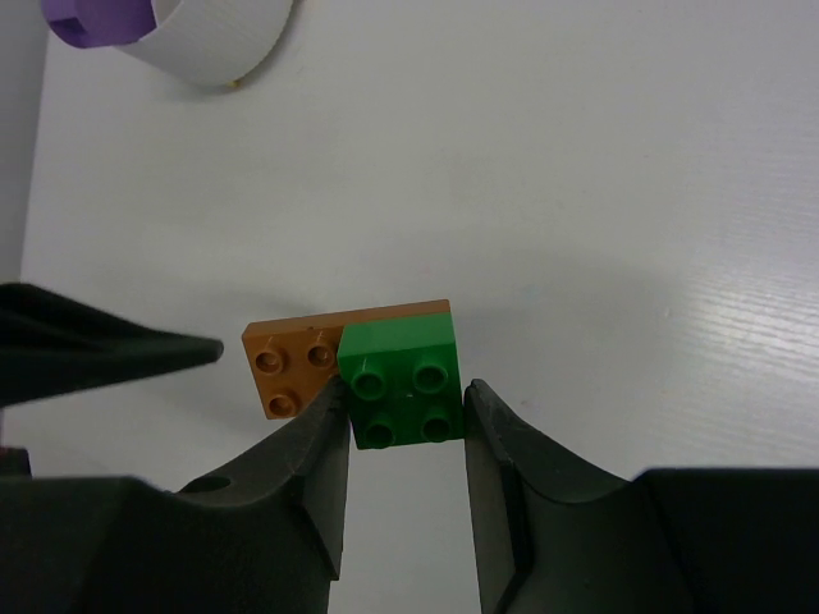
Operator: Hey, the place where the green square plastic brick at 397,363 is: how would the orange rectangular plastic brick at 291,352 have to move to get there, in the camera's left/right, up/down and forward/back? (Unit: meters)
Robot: right by 0.032 meters, down by 0.002 meters, back by 0.017 meters
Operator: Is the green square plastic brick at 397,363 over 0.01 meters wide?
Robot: yep
